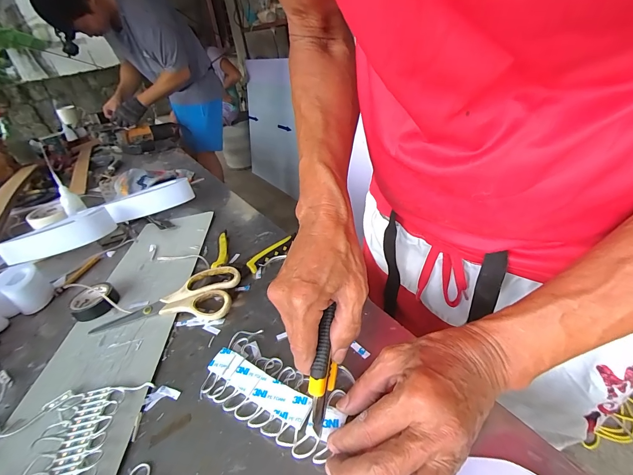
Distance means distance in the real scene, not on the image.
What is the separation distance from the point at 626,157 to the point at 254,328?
35.7 centimetres

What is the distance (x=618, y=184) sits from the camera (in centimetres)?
22.2

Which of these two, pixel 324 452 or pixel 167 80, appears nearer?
pixel 324 452

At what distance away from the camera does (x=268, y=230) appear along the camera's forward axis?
54.8 cm

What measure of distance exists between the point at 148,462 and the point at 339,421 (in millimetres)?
162

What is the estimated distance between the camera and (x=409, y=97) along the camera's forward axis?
209 mm

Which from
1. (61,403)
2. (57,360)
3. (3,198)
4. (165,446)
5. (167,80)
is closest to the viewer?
(165,446)

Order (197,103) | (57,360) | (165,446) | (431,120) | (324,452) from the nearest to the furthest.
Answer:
(431,120) < (324,452) < (165,446) < (57,360) < (197,103)

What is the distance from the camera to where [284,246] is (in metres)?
0.49

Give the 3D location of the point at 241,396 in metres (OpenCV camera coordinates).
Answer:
(-0.071, 0.152, 0.299)

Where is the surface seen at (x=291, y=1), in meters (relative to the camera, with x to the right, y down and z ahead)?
(-0.024, -0.226, 0.304)

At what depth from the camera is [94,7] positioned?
133.8 centimetres

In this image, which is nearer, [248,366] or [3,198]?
[248,366]

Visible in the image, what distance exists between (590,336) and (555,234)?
8.7 cm

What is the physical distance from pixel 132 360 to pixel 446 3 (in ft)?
1.36

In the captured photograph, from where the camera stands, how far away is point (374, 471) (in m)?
0.19

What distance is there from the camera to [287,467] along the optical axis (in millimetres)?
244

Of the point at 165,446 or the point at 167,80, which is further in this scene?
the point at 167,80

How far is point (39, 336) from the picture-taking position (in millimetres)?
414

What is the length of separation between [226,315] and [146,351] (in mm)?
93

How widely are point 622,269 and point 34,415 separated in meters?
0.52

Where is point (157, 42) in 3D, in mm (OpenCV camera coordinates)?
(-716, -875, 1431)

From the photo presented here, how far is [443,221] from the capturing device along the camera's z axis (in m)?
0.30
